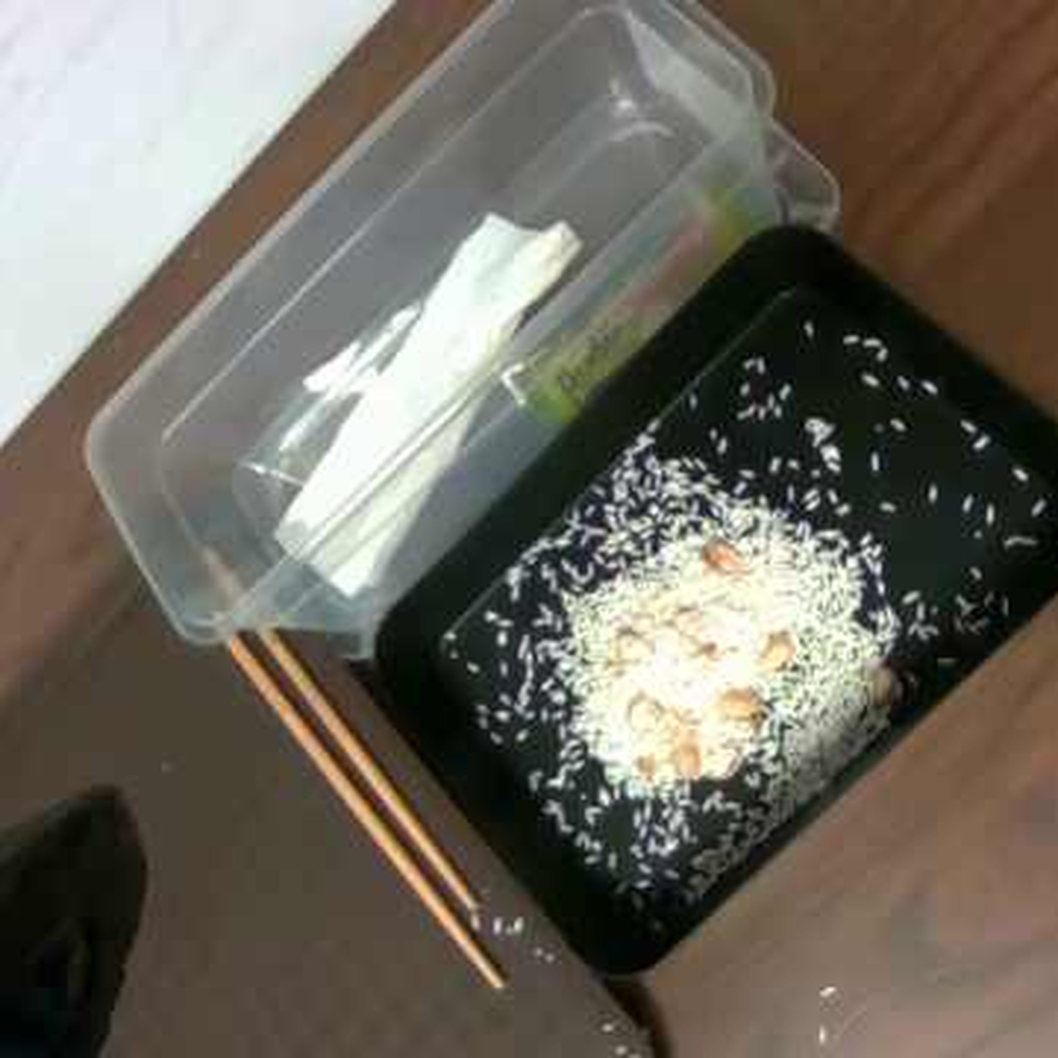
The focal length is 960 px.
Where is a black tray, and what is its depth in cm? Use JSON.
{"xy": [977, 454], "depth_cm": 38.7}
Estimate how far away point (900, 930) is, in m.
0.364
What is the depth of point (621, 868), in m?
0.405
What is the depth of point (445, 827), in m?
0.437
